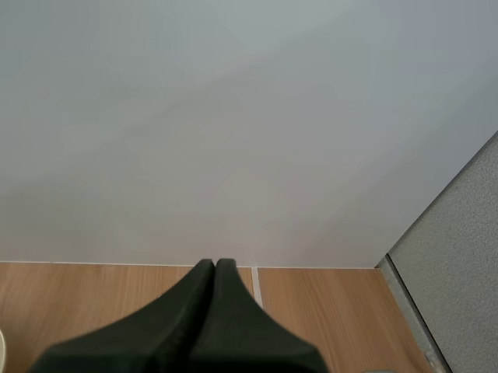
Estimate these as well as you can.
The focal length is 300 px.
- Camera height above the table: 47.9 cm
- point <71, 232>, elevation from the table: 8.9 cm
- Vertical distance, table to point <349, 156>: 28.1 cm
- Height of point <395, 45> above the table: 42.1 cm
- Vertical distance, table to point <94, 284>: 0.0 cm
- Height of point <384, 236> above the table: 11.0 cm
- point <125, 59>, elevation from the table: 36.9 cm
